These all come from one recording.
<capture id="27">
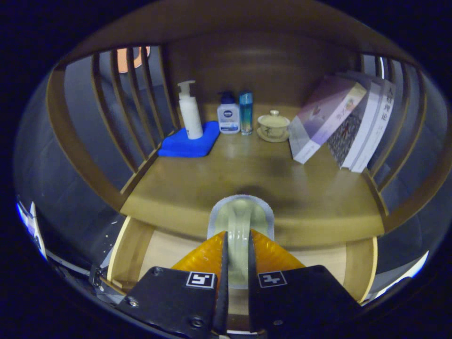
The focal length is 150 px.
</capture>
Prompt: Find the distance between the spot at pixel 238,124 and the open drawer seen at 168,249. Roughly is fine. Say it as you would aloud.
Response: sixteen inches

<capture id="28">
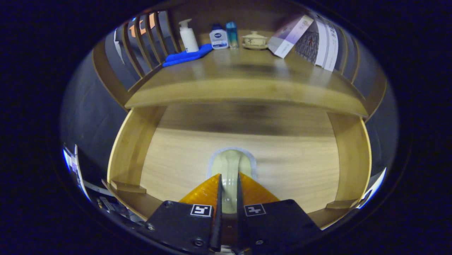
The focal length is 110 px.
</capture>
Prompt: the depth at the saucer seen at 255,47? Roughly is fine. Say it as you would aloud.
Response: ten inches

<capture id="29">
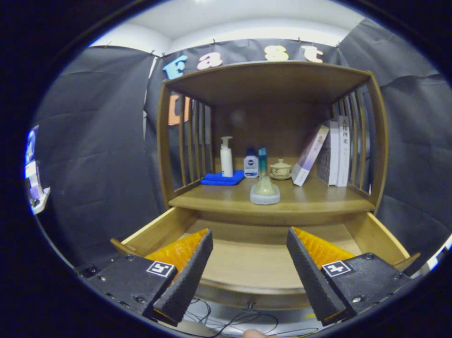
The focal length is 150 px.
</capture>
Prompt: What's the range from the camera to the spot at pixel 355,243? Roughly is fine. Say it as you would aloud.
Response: eight inches

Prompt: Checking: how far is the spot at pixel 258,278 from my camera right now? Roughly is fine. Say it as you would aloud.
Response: eight inches

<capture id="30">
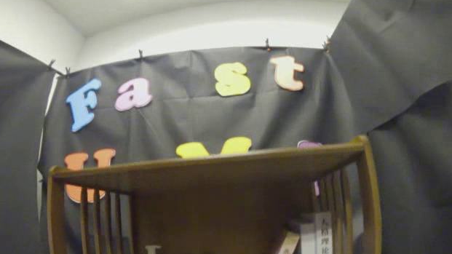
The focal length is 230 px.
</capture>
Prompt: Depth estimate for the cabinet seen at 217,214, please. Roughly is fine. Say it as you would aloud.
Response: twenty-four inches

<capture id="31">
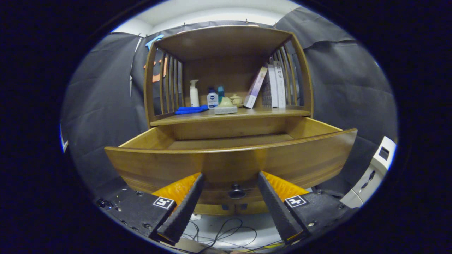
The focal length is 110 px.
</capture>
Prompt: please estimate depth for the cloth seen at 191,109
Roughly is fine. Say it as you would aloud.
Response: twenty inches

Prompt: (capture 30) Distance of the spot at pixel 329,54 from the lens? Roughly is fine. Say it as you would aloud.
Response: fifty-two inches

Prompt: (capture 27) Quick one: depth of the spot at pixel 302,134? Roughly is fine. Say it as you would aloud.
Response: twelve inches

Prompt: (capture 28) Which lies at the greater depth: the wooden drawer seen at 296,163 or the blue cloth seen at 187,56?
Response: the blue cloth

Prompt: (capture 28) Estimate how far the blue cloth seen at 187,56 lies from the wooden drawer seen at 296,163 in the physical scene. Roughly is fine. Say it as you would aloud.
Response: sixteen inches

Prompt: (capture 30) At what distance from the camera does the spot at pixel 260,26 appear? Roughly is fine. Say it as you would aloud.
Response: seventy-four inches

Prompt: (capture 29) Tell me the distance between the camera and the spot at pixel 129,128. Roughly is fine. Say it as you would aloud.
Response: thirty-eight inches

